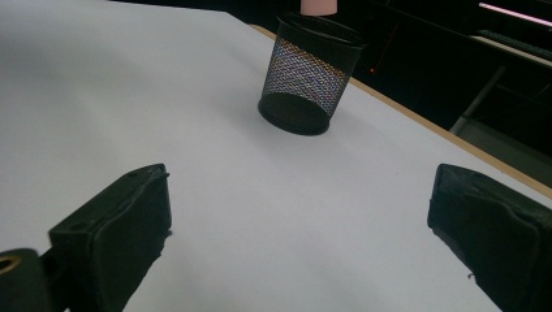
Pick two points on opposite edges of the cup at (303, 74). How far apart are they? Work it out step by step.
Physical size ≈ 8.0 cm
Edges: (268, 66), (347, 85)
Size in the image = sqrt((347 - 268)^2 + (85 - 66)^2) = 81 px
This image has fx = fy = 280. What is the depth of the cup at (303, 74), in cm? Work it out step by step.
Distance = focal length * physical size / size in the image = 280 * 8.0 / 81 = 27.7 cm
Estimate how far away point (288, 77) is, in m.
0.27
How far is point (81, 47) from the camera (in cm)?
31.5
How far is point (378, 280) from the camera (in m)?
0.17
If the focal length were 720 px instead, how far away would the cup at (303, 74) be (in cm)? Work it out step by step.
Distance = focal length * physical size / size in the image = 720 * 8.0 / 81 = 71.1 cm
